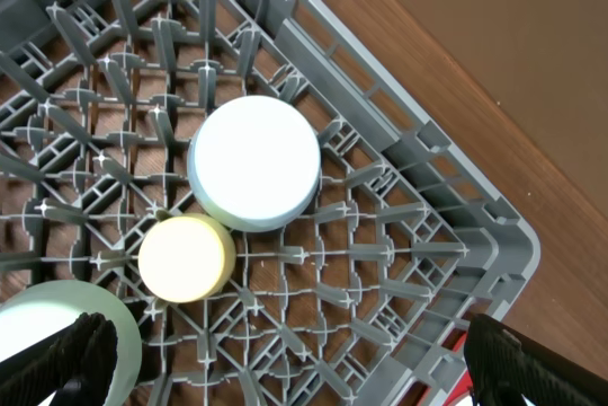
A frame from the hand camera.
Suppose you stand behind the camera facing the same way. Which shoulder, left or right, is the dishwasher rack located at (459,227) farther from? Answer: left
Would it be wrong to say the yellow cup located at (186,258) is in the left half of the picture? Answer: no
